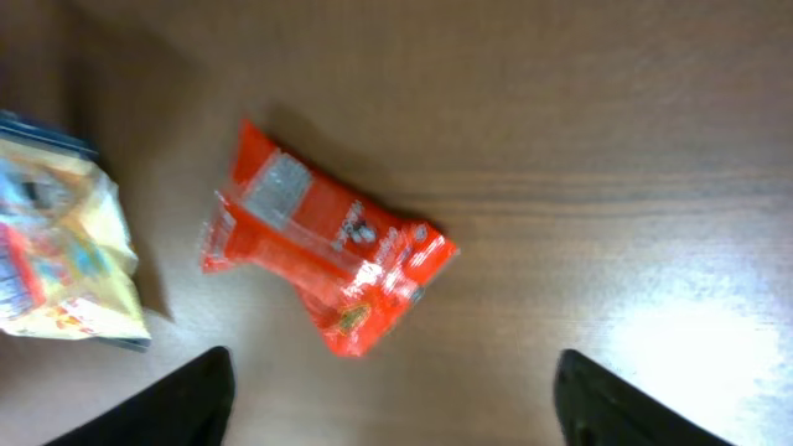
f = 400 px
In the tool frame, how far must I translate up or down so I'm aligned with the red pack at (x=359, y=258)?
6.3 cm down
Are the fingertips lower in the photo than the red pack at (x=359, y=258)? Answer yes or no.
yes
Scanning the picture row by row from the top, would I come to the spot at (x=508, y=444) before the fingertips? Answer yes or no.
no
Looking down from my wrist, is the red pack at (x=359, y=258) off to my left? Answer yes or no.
yes
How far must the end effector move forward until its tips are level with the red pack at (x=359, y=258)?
16.3 cm
